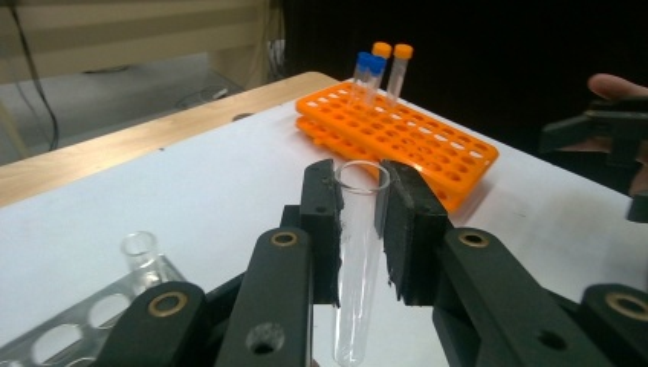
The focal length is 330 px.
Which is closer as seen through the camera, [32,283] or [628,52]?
[32,283]

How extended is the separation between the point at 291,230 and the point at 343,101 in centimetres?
40.7

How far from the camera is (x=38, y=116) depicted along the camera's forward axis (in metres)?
1.27

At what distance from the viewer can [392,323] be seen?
0.27 meters

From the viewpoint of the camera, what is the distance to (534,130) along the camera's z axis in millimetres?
978

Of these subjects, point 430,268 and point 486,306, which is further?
point 430,268

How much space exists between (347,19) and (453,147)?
1099mm

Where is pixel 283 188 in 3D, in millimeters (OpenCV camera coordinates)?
(-46, 6, 376)

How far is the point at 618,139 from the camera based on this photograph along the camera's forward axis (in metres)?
0.27

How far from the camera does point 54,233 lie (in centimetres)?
29.2

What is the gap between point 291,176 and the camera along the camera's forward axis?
0.40m

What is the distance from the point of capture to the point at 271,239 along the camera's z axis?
0.246 ft

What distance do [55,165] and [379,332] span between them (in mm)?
404

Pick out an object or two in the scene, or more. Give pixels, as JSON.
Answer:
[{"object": "empty clear glass tube", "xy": [356, 259]}]

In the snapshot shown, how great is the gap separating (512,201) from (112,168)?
0.47 metres

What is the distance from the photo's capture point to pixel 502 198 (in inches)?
16.23

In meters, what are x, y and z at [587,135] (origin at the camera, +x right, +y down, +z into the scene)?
(0.225, -0.041, 0.281)

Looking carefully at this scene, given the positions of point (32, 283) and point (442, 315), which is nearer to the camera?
point (442, 315)
